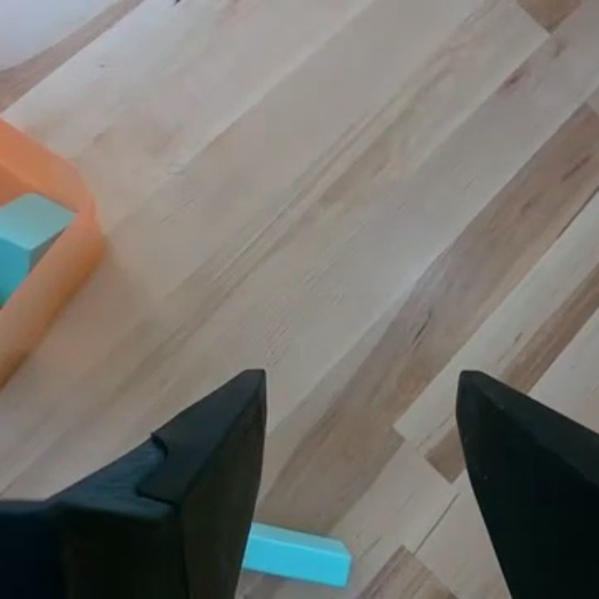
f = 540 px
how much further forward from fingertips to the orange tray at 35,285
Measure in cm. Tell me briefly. 11.7 cm.
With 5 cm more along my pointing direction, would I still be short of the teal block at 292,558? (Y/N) Y
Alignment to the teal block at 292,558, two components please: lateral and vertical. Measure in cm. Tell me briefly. 2.4 cm left and 13.5 cm down.
